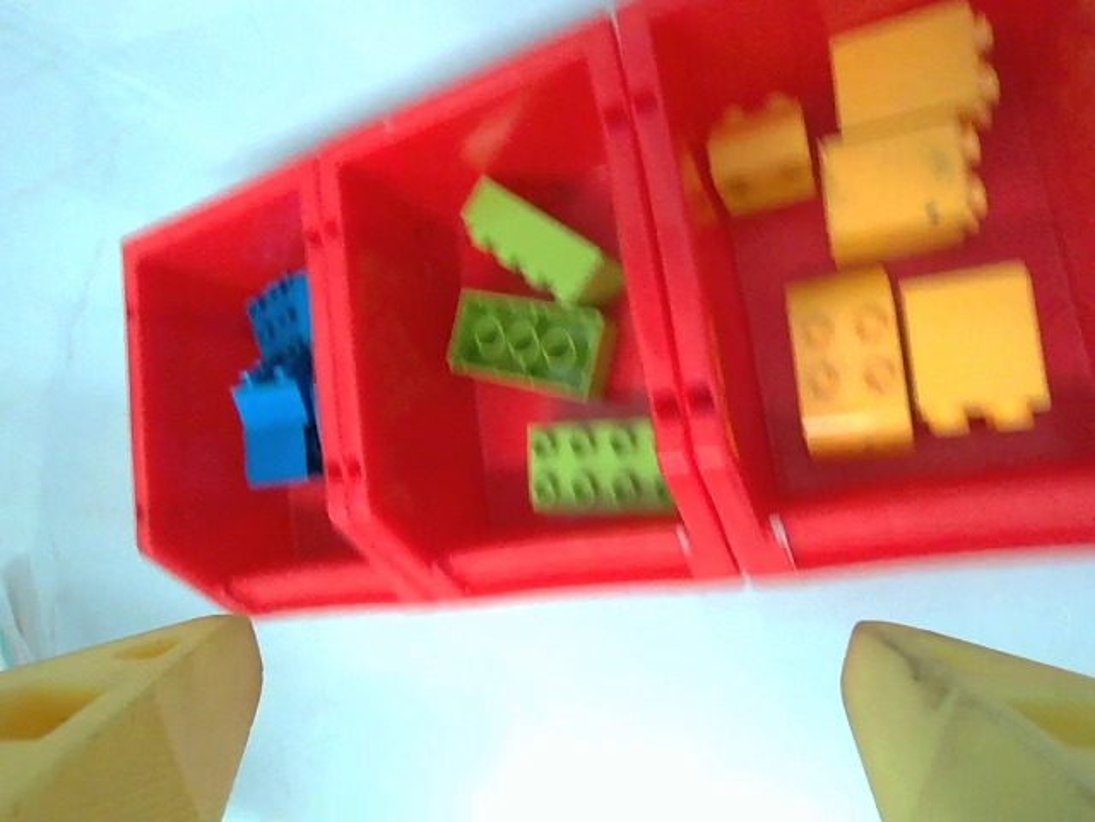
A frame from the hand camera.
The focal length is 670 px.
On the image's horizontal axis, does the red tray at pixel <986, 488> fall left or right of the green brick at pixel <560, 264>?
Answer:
right
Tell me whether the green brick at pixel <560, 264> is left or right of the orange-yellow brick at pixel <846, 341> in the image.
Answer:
left
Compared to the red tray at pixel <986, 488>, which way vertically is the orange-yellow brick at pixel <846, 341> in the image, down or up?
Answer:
up
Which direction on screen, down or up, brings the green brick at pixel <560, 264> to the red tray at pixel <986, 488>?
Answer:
down
